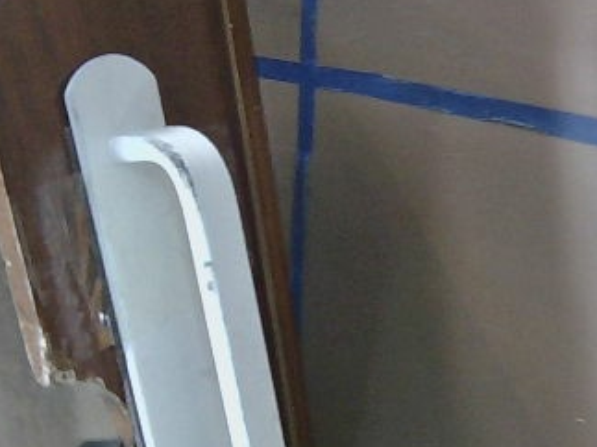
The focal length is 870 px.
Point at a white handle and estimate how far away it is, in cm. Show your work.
Pixel: (158, 180)
Edges: (132, 382), (265, 352)
Size in pixels = √((265 - 132)² + (382 - 352)²) = 136 px
Physical size ≈ 3.8 cm
Depth = focal length × physical size / size in pixels = 870 × 3.8 / 136 = 24.3 cm
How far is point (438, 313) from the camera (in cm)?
37.3
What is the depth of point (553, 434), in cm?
35.2
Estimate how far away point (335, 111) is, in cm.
38.0
